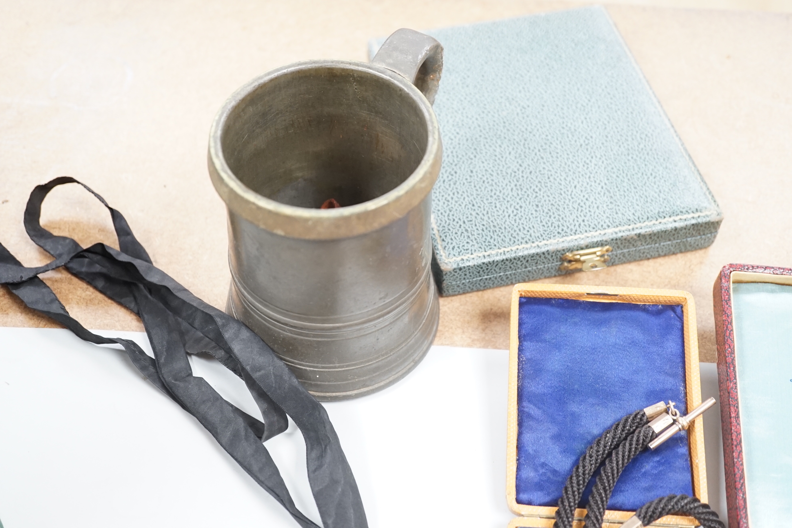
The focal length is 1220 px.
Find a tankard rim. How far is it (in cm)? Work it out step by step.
Pixel: (336, 216)
Endpoints: (211, 176), (440, 161)
Size in the image = sqrt((440 - 211)**2 + (176 - 161)**2) = 229 px
Physical size ~ 9.0 cm
Depth = focal length * physical size / size in the image = 1220 * 9.0 / 229 = 47.9 cm
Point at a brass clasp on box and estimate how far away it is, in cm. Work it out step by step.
Pixel: (586, 259)
Endpoints: (561, 263), (612, 250)
Size in the image = sqrt((612 - 561)**2 + (263 - 250)**2) = 53 px
Physical size ~ 2.7 cm
Depth = focal length * physical size / size in the image = 1220 * 2.7 / 53 = 62.2 cm
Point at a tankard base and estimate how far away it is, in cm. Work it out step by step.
Pixel: (351, 375)
Endpoints: (226, 310), (425, 355)
Size in the image = sqrt((425 - 226)**2 + (355 - 310)**2) = 204 px
Physical size ~ 9.5 cm
Depth = focal length * physical size / size in the image = 1220 * 9.5 / 204 = 56.8 cm
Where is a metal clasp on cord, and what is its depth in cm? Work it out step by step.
Pixel: (679, 421)
Endpoints: (649, 443), (714, 398)
Size in the image = sqrt((714 - 649)**2 + (443 - 398)**2) = 79 px
Physical size ~ 3.5 cm
Depth = focal length * physical size / size in the image = 1220 * 3.5 / 79 = 54.1 cm
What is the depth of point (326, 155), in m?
0.567
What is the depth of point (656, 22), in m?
0.765
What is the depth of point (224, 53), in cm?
74.5
